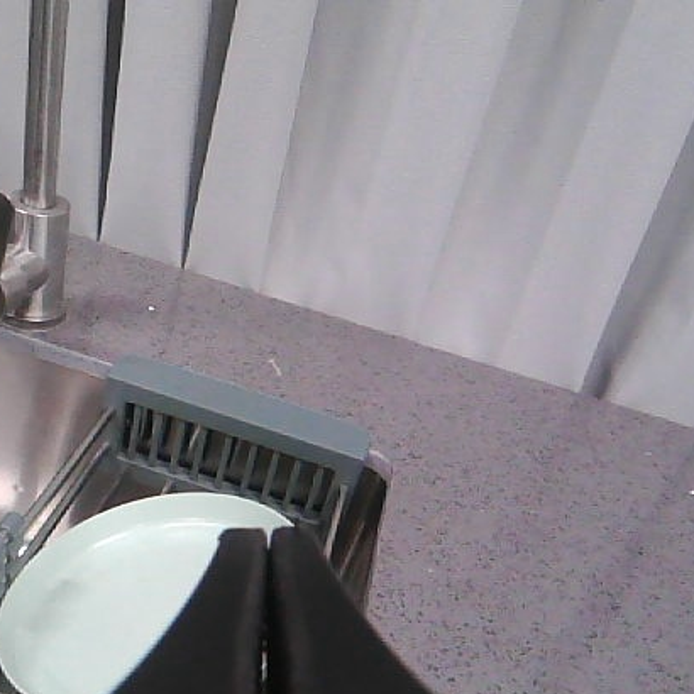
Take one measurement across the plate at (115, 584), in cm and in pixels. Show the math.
Actual size ≈ 16.5 cm
Opposite edges: (13, 682), (210, 494)
Size in the image = √((210 − 13)² + (682 − 494)²) = 272 px
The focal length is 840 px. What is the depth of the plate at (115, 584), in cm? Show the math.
Depth = focal length × actual size ÷ size in the image = 840 × 16.5 ÷ 272 = 51.0 cm
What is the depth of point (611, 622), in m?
0.494
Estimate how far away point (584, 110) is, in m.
0.605
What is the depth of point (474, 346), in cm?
72.1
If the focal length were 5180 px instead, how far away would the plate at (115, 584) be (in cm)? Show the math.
Depth = focal length × actual size ÷ size in the image = 5180 × 16.5 ÷ 272 = 314.2 cm
